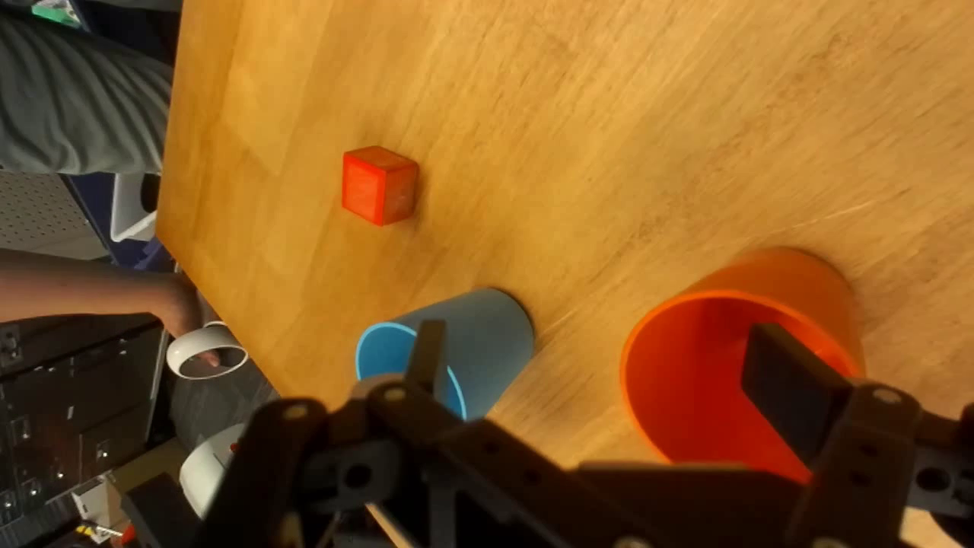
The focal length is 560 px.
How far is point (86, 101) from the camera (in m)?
0.66
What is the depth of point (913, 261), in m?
0.21
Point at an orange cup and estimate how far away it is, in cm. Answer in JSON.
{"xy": [779, 286], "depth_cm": 18.3}
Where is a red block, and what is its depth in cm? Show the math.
Pixel: (380, 173)
Opposite edges: (378, 224), (381, 148)
Apparent size = √((381 - 378)² + (224 - 148)²) = 76 px
Physical size ≈ 4.8 cm
Depth = focal length × physical size / apparent size = 560 × 4.8 / 76 = 35.4 cm
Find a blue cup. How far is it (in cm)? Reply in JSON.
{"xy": [488, 345], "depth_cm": 29.2}
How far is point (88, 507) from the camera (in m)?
2.89
